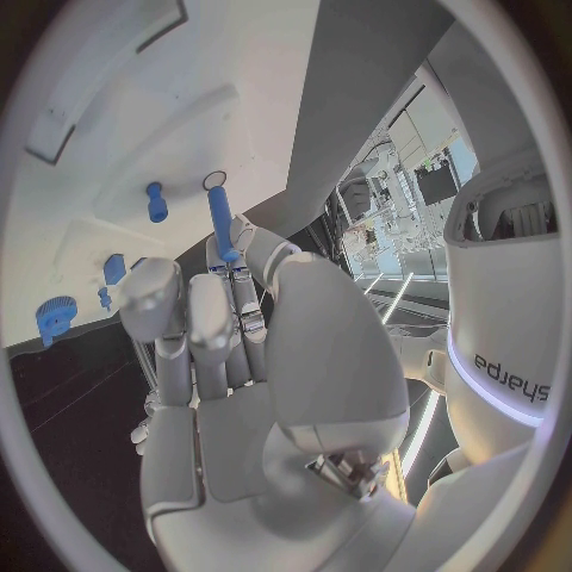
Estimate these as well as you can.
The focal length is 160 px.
(1) In this picture, how far from the camera is the spot at (229, 125)?
Solution: 8.5 centimetres
(2) Identify the one closer to the camera: the spot at (151, 248) or the short peg at (157, 200).
Solution: the short peg at (157, 200)
(3) Give the depth of the spot at (203, 143) relative to the camera.
Solution: 8.4 centimetres
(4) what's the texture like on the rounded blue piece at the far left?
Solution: it has fine ridges along its edge.
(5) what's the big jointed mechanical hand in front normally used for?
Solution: gripping and handling objects
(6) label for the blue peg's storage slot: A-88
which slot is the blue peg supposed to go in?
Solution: the blue peg should go in slot A-88.
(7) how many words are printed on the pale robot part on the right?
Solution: just one
(8) Are the camera and the spot at (335, 219) more than 32 centimetres apart? Answer yes or no.
Solution: yes
